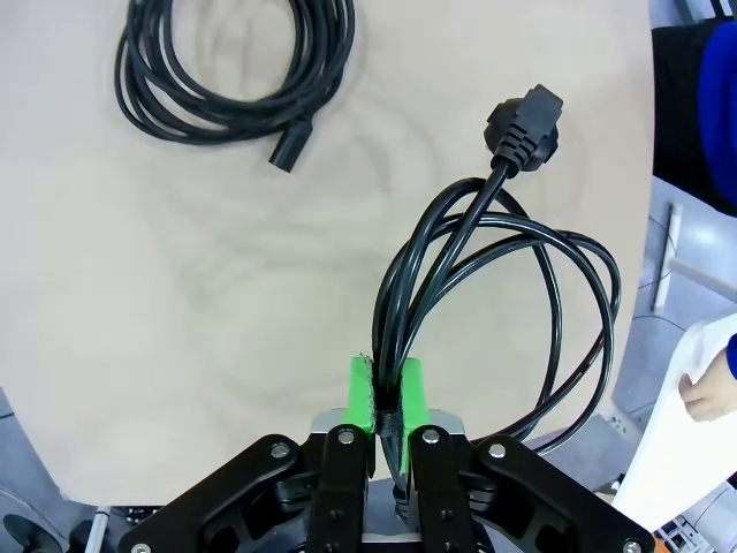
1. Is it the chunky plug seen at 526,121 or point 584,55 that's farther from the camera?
Point 584,55.
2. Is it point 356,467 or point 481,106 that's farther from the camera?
Point 481,106.
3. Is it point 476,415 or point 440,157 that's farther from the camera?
Point 476,415.
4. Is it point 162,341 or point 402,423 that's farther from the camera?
Point 162,341.
